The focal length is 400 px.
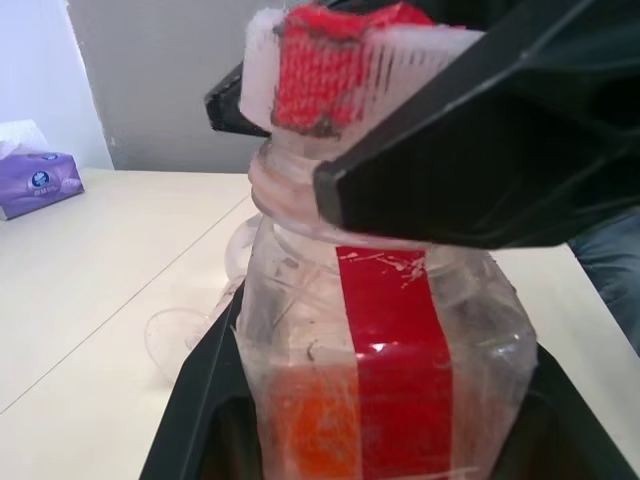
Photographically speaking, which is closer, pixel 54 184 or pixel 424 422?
pixel 424 422

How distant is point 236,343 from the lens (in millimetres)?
65

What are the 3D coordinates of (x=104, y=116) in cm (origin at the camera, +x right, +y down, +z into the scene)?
(-42.8, -25.1, 77.5)

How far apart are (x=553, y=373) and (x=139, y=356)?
286 mm

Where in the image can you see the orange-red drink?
(304,419)

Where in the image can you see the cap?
(339,60)

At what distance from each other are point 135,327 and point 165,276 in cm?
7.6

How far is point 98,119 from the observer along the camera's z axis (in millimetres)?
778

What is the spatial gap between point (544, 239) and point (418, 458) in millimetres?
37

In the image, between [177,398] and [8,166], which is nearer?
[177,398]

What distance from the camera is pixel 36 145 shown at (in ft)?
1.87

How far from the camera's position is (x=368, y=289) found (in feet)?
0.19

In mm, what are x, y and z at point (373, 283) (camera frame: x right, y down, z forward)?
(8, 6, 59)

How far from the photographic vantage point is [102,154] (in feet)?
2.60

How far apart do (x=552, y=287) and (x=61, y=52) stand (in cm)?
84.3

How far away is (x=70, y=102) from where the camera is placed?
2.352 ft

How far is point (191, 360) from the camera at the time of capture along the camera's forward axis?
0.211ft

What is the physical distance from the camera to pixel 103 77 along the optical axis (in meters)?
0.74
